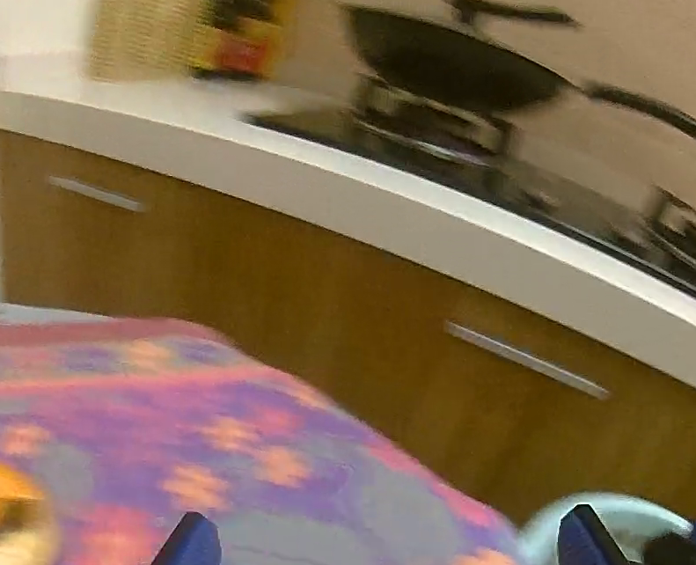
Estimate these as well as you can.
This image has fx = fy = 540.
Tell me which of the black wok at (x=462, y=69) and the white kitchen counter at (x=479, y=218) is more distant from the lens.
the black wok
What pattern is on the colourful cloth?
Orange and pink flowers on purple
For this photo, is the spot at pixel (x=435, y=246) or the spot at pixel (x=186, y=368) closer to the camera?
It's the spot at pixel (x=186, y=368).
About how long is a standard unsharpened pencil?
About 19 cm
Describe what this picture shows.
A slightly blurry, tilted view of a kitchen, with a dark pan on a gas stove set in a pale counter, wooden cabinets below and a colourful cloth in front.
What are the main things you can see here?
Pan, gas stove, counter, cabinets, patterned cloth, pale round rim
